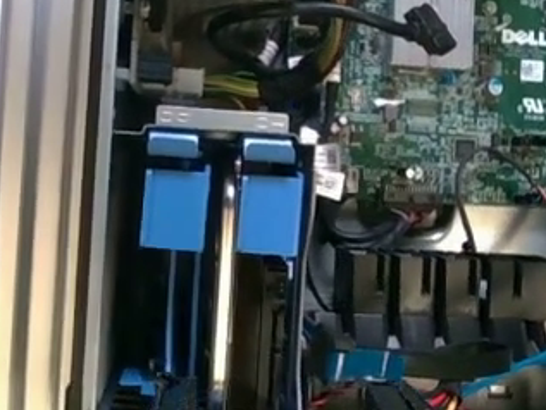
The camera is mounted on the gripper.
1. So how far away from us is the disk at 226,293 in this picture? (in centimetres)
roughly 23.6 centimetres
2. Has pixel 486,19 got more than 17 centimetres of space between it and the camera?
yes
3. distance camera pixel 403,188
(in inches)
roughly 14.8 inches
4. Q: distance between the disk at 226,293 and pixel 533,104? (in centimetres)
roughly 23.5 centimetres
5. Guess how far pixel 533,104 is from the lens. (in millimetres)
roughly 384 millimetres
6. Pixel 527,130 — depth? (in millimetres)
roughly 384 millimetres
